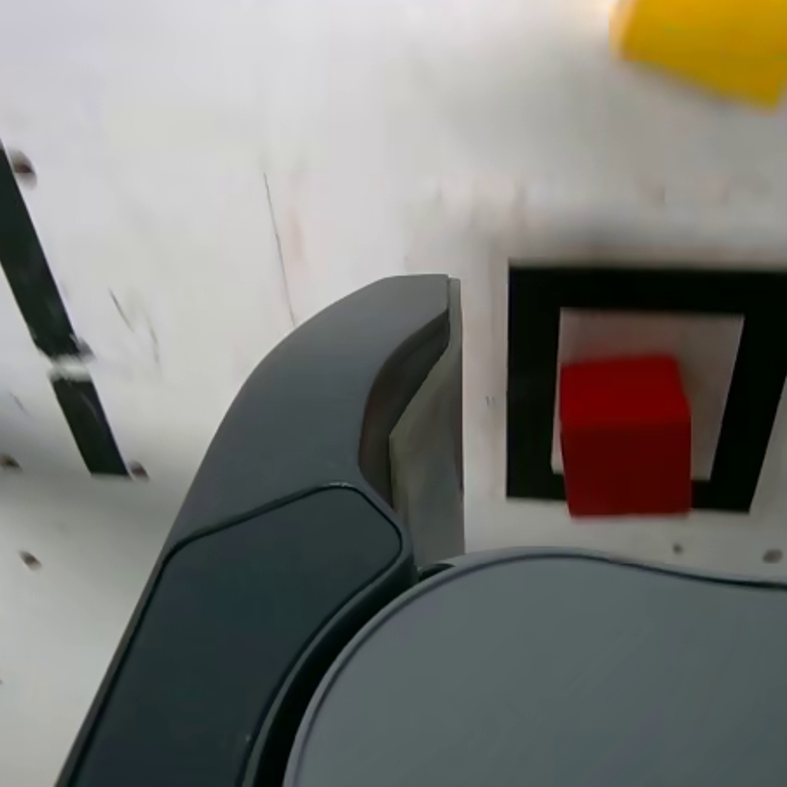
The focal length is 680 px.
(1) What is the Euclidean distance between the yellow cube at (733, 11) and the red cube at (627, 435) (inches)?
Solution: That's roughly 4.6 inches.
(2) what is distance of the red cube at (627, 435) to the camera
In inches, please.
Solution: 8.3 inches, roughly.
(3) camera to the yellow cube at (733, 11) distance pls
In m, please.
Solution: About 0.149 metres from the camera.
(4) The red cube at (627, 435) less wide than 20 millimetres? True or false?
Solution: false
